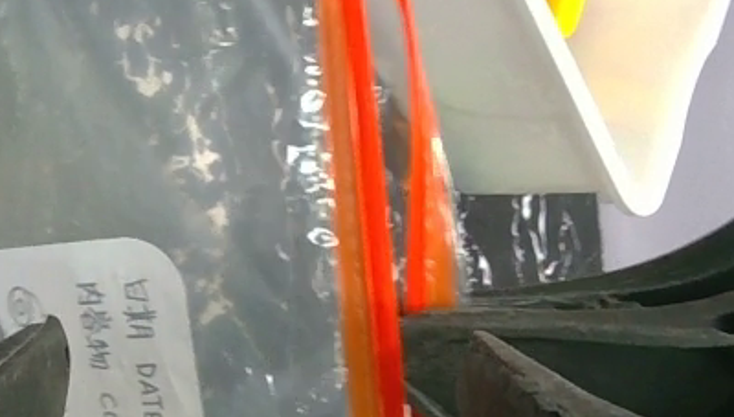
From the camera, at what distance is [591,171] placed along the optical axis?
20.12 inches

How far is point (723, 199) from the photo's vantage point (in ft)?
2.592

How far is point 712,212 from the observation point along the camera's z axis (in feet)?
2.611

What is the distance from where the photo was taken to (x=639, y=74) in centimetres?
63.9

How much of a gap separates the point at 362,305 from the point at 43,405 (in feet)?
0.228

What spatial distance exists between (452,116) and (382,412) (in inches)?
15.22

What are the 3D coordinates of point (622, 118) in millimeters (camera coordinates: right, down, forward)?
(182, -64, 604)

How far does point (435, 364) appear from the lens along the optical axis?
0.589 ft

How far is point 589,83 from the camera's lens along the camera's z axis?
0.662 meters

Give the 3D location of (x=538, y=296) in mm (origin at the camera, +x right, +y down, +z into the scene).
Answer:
(42, 22, 204)

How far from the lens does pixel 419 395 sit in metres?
0.182

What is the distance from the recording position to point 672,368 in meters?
0.183

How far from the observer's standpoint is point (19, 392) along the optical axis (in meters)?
0.115

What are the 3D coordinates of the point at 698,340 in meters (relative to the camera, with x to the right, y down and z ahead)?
(0.069, 0.028, 0.177)
